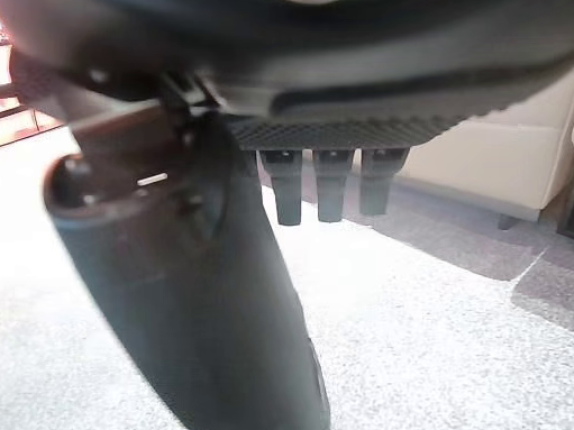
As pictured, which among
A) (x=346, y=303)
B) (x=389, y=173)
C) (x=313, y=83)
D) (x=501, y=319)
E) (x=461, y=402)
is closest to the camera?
(x=313, y=83)

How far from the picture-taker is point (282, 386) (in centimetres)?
7.8

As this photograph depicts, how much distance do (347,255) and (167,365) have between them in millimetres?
664

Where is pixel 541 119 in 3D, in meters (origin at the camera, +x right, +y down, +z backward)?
(0.377, -0.140, -0.494)

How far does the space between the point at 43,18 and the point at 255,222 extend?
0.143 ft

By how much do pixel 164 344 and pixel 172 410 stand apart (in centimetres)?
2.1

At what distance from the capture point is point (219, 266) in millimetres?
64

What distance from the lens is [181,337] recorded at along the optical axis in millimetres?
66

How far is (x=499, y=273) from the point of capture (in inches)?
22.63

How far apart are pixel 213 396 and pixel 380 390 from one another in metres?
0.44

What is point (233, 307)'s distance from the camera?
0.221 ft

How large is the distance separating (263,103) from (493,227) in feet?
2.51

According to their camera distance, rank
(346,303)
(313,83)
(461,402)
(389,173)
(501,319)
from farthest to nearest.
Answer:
(346,303) > (501,319) > (461,402) > (389,173) > (313,83)

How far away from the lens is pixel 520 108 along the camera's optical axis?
1.675 feet

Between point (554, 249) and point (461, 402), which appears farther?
point (554, 249)

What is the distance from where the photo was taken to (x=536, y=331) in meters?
0.46

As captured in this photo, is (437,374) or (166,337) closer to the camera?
(166,337)

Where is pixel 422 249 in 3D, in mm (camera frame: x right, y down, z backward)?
(280, 71, -677)

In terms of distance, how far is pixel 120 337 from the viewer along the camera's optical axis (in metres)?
0.07

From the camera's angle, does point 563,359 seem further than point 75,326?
No

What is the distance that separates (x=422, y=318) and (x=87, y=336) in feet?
2.08

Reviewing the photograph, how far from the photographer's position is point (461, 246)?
0.66m

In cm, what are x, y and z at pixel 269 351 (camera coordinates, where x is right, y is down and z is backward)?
(-0.4, 3.1, -7.4)
